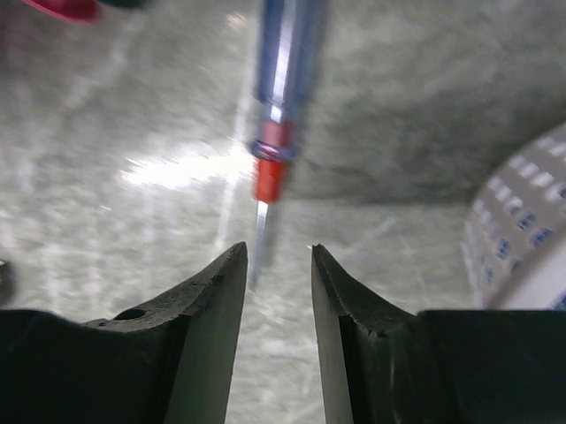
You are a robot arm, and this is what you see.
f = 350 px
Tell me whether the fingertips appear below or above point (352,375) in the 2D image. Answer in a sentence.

In the 2D image, the fingertips are above point (352,375).

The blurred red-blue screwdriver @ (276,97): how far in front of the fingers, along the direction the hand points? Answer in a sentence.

The fingertips would draw level with the blurred red-blue screwdriver @ (276,97) after a forward move of 0.044 m.

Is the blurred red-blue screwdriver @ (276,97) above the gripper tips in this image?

Yes.

